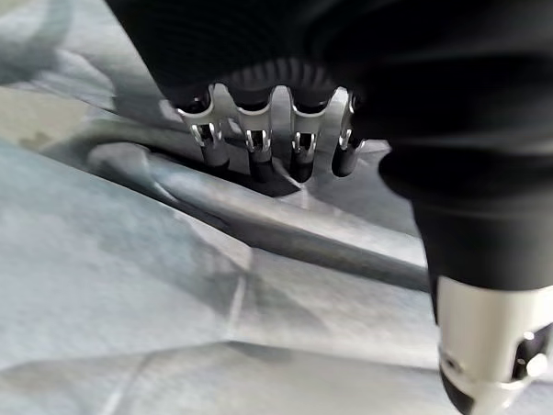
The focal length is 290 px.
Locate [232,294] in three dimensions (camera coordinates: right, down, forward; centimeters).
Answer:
(-2.1, 4.2, 13.6)

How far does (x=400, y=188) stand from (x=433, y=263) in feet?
0.069

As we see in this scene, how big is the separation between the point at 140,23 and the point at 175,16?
0.010 metres

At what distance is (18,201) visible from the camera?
0.451 ft

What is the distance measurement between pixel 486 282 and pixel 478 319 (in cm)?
1.2

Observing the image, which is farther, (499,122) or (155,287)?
(155,287)

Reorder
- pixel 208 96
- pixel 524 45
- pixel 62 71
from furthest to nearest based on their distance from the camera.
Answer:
pixel 62 71 > pixel 208 96 > pixel 524 45

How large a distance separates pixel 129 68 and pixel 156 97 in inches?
0.72

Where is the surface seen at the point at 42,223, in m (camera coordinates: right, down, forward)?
(-0.109, 0.008, 0.136)

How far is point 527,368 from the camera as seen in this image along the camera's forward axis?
0.215 feet

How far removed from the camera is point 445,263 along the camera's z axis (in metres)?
0.065

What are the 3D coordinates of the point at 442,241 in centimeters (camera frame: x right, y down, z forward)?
(3.7, 0.8, 6.3)

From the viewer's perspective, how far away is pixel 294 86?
89mm

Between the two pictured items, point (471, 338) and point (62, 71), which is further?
point (62, 71)

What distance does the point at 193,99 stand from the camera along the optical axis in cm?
10.8

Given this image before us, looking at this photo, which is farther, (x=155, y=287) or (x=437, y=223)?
(x=155, y=287)

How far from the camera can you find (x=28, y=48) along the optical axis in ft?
0.543

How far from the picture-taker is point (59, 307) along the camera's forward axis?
0.124 meters

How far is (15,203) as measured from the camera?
0.137 m

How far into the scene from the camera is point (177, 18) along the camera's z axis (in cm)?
6.3

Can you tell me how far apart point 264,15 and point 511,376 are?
0.099 metres

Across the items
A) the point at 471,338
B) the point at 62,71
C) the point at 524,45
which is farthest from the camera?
the point at 62,71

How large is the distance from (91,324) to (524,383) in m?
0.153
